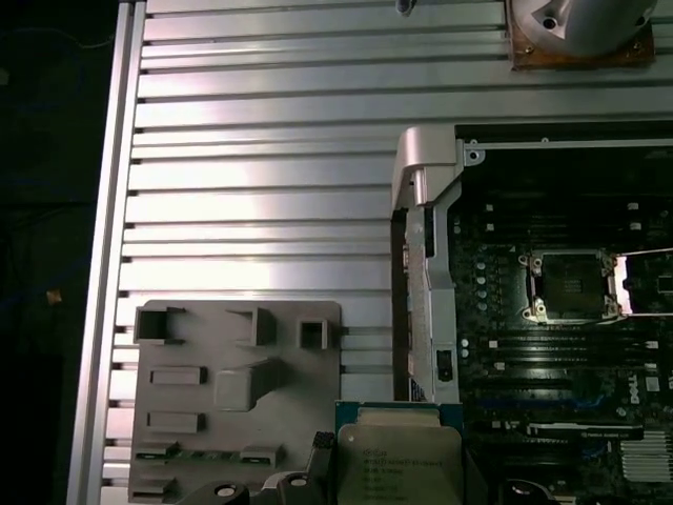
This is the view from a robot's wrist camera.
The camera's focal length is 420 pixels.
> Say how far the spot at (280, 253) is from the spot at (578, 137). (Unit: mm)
303mm
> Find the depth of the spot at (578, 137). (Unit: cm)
28.7cm
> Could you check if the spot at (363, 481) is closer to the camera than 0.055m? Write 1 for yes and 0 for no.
0
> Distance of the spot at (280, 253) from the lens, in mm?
465mm
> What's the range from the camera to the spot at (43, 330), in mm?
1324mm
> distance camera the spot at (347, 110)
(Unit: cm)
48.8cm
